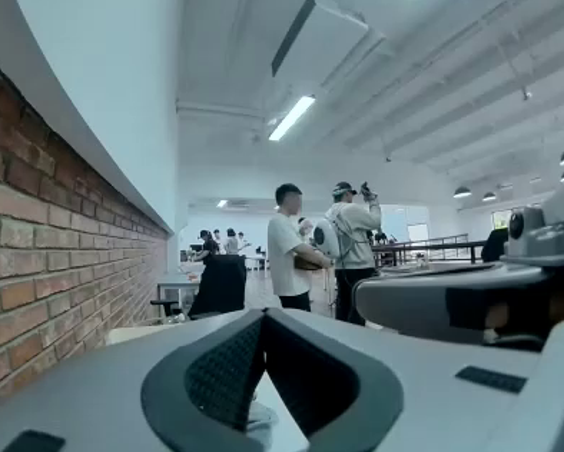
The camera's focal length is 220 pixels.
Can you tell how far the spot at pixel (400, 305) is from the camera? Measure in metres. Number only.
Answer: 0.10
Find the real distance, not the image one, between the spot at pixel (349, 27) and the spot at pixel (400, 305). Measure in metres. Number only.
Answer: 2.00
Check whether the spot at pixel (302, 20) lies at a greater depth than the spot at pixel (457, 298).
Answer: Yes.
